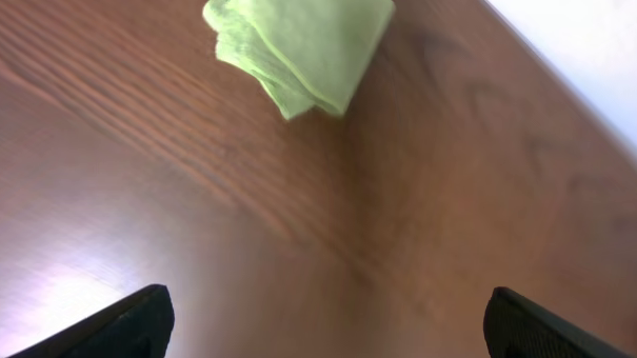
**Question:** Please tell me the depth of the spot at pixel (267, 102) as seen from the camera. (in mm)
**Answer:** 322 mm.

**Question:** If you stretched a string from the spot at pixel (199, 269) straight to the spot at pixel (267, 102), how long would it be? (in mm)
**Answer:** 163 mm.

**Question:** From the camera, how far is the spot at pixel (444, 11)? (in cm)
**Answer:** 38.3 cm.

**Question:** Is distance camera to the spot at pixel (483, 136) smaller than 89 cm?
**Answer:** Yes.

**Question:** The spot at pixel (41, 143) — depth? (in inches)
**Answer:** 10.5 in.

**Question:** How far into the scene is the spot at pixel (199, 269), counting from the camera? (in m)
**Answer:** 0.305 m.

